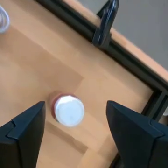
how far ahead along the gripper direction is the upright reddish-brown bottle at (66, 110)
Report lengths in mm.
24
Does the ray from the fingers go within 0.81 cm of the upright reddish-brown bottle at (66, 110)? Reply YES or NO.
NO
